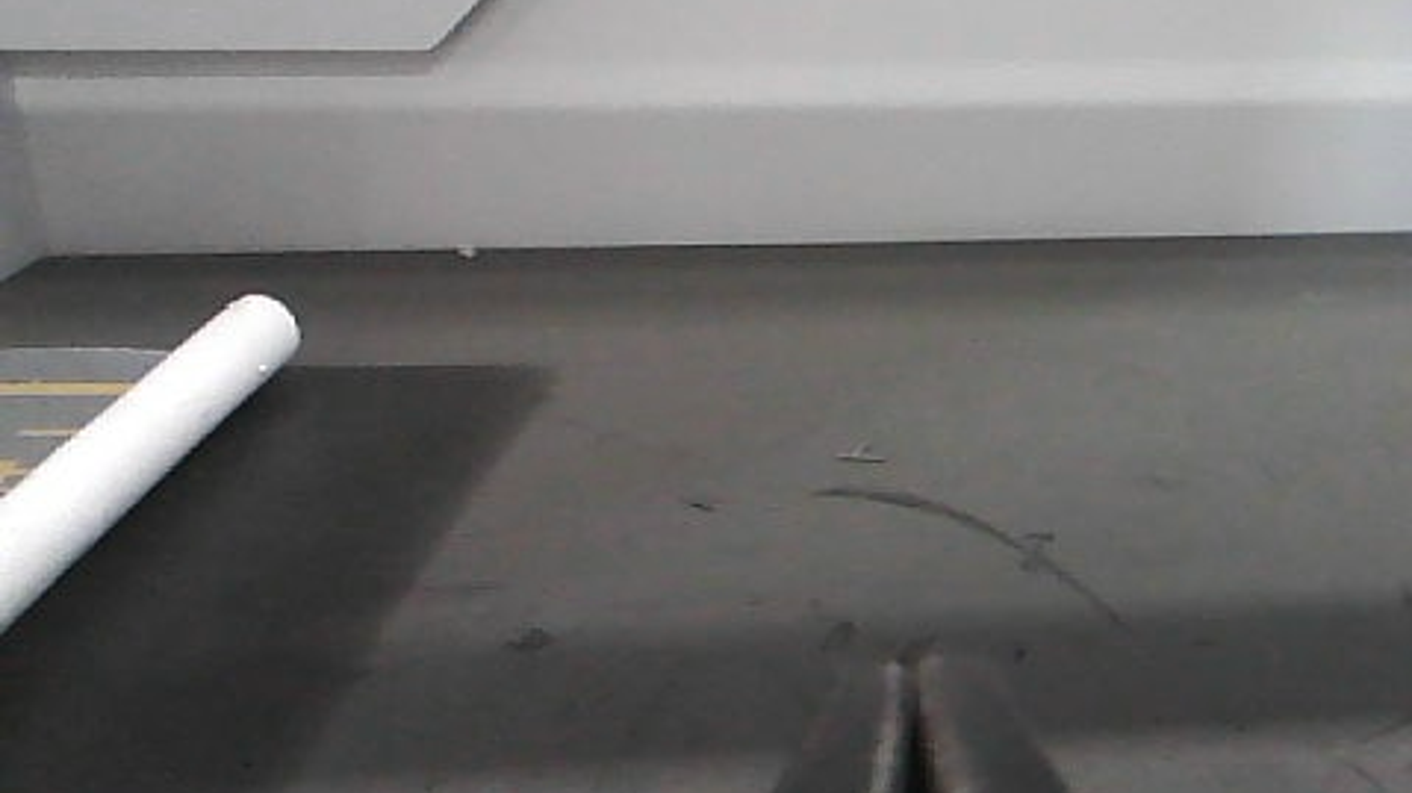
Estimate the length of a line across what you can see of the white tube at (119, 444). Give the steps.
True span ≈ 3.1 cm
Endpoints: (97, 420), (154, 480)
Span in pixels = √((154 - 97)² + (480 - 420)²) = 83 px
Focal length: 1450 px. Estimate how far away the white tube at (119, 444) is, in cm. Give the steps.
Depth = focal length × true span / span in pixels = 1450 × 3.1 / 83 = 54.2 cm
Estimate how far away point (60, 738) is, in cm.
43.2
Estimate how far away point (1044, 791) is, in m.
0.094
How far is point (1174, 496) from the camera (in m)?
0.606
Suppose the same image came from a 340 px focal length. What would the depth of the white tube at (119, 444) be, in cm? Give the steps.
Depth = focal length × true span / span in pixels = 340 × 3.1 / 83 = 12.7 cm
